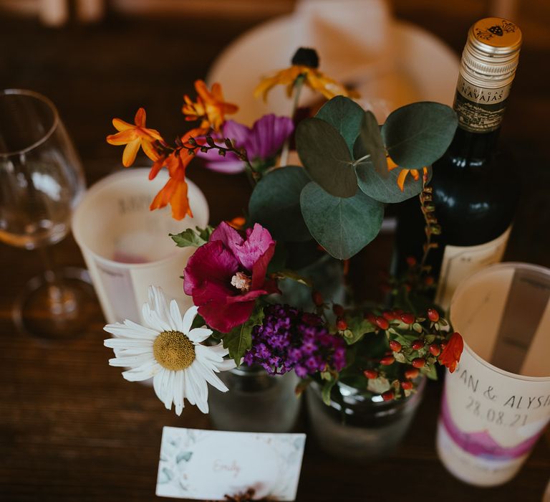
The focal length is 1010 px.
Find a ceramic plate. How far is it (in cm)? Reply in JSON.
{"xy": [374, 85], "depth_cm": 88.9}
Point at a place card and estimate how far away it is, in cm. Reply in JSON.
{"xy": [229, 464], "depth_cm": 64.2}
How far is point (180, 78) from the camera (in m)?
0.98
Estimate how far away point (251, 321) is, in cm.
57.0
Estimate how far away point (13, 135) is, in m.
0.75
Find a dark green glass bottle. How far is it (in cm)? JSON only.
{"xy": [469, 168], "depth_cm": 62.7}
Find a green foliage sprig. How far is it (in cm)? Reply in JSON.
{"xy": [349, 173], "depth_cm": 54.8}
